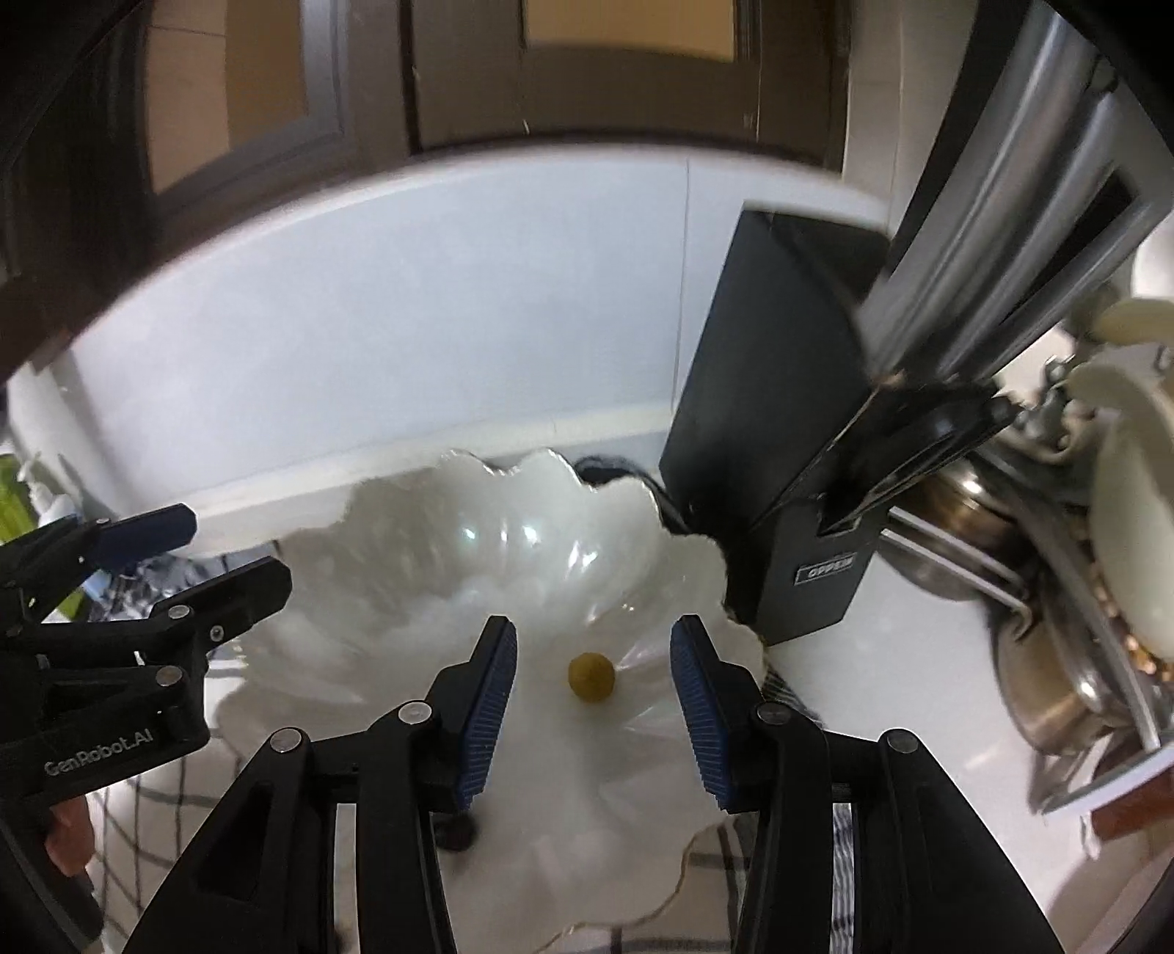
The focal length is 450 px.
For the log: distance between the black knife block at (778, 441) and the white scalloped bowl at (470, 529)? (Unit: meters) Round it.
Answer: 0.20 meters.
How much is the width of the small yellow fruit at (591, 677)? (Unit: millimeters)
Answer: 26 millimeters.
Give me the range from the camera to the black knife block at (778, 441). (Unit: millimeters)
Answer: 175 millimeters.
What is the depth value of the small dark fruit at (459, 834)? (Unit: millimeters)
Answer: 174 millimeters.
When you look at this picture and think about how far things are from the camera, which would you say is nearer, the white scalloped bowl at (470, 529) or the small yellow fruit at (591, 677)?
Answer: The small yellow fruit.
